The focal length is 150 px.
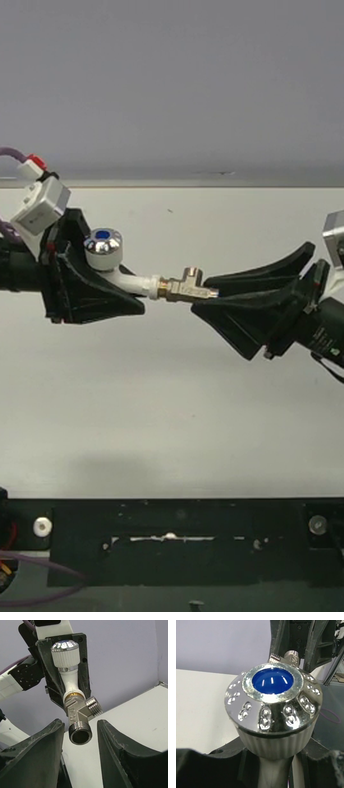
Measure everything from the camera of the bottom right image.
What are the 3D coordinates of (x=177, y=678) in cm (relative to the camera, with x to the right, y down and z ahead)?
(-38.7, -12.3, 79.3)

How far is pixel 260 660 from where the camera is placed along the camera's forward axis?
0.843m

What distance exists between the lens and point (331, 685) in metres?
0.891

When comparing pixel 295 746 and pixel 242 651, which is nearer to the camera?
pixel 295 746

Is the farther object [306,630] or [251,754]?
[306,630]

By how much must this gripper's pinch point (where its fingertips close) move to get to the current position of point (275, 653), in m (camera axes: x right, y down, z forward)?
(0.000, -0.077, 0.031)

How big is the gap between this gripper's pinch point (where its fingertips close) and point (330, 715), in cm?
67.2

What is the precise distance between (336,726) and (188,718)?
647mm

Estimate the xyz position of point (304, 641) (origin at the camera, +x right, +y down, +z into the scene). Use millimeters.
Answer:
(67, -96, 225)

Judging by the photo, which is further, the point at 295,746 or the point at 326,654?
the point at 326,654

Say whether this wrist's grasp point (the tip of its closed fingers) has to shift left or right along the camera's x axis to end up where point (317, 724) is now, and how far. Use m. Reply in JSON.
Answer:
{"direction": "right", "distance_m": 0.251}

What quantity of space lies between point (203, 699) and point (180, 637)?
0.312m

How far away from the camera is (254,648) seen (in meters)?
0.794

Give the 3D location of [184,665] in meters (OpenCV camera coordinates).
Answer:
(-0.397, -0.204, 0.877)

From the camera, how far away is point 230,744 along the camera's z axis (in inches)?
3.48

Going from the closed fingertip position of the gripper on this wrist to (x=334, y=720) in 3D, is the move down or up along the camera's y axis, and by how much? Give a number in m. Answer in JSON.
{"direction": "down", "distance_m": 0.065}

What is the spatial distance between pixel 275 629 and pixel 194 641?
0.699m

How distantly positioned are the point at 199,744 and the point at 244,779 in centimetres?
56.3

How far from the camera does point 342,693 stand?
33.53 inches

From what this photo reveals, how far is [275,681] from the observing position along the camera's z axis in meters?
0.061

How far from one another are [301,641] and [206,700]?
58.0 centimetres

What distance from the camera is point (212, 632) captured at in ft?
2.430

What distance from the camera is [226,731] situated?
2.037ft

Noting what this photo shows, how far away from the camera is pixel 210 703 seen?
2.321ft

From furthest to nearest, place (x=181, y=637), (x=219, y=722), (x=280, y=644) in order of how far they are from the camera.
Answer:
(x=181, y=637) → (x=219, y=722) → (x=280, y=644)

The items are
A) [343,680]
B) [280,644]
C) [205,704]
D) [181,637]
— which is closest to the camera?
[280,644]
